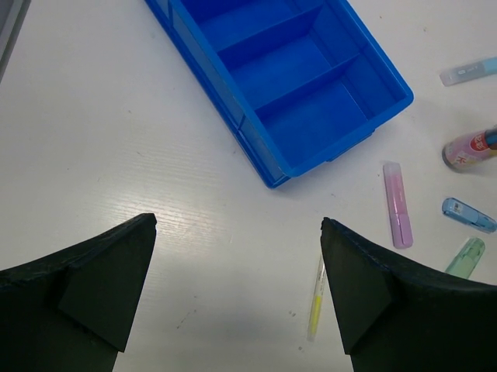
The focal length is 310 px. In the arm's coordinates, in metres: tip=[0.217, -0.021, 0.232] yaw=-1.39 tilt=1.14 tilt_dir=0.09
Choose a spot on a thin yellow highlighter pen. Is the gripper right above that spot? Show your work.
Thin yellow highlighter pen: pixel (320, 290)
Where the gripper would land: (205, 247)
Offset right in the image ≈ 0.143 m
Offset up in the image ≈ -0.051 m
Image right, in the arm's axes = (cos(yaw), sin(yaw)) = (cos(-1.39), sin(-1.39)) = (0.180, -0.984)
Image up, in the arm's axes = (-sin(yaw), cos(yaw)) = (0.984, 0.180)
Move = offset right × image right + offset up × image up = 0.143 × (0.180, -0.984) + (-0.051) × (0.984, 0.180) = (-0.024, -0.150) m
Goal = tip + move = (0.217, -0.021) + (-0.024, -0.150) = (0.193, -0.171) m
Length of the move = √((-0.024)² + (-0.150)²) = 0.152 m
Lined up (within 0.02 m)? 0.152 ≥ 0.02, so no
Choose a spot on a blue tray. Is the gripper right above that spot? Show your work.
Blue tray: pixel (296, 74)
Where the gripper would land: (205, 247)
Offset right in the image ≈ 0.115 m
Offset up in the image ≈ 0.242 m
Image right, in the arm's axes = (cos(yaw), sin(yaw)) = (cos(-1.39), sin(-1.39)) = (0.180, -0.984)
Image up, in the arm's axes = (-sin(yaw), cos(yaw)) = (0.984, 0.180)
Move = offset right × image right + offset up × image up = 0.115 × (0.180, -0.984) + 0.242 × (0.984, 0.180) = (0.259, -0.070) m
Goal = tip + move = (0.217, -0.021) + (0.259, -0.070) = (0.476, -0.091) m
Length of the move = √(0.259² + (-0.070)²) = 0.268 m
Lined up (within 0.02 m)? 0.268 ≥ 0.02, so no
